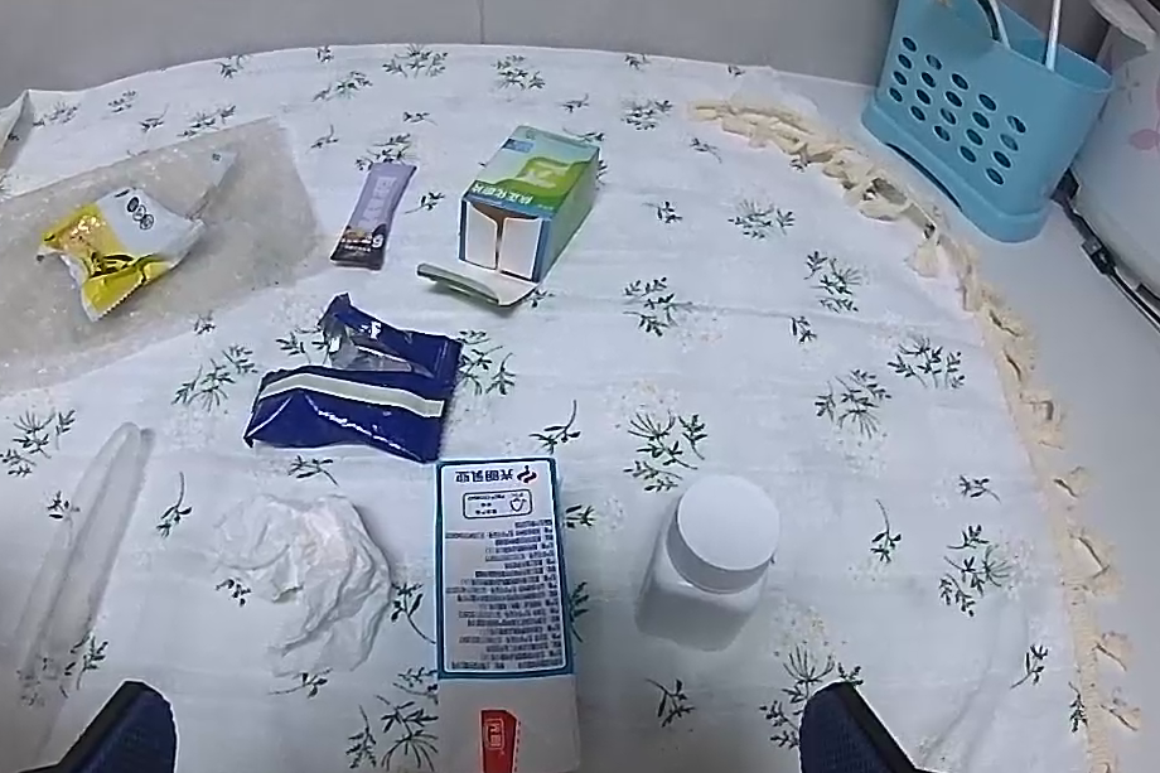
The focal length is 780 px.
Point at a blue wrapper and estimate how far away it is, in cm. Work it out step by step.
Location: (381, 389)
Edge pixels: (293, 368), (447, 403)
Span in the image = √((447 - 293)² + (403 - 368)²) = 158 px
Real span ≈ 7.3 cm
Distance = focal length · real span / span in the image = 780 · 7.3 / 158 = 36.0 cm
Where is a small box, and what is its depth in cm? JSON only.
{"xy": [527, 201], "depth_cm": 36.8}
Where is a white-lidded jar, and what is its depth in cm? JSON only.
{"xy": [716, 547], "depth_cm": 24.5}
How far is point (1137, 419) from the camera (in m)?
0.354
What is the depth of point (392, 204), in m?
0.435
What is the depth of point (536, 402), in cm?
36.1
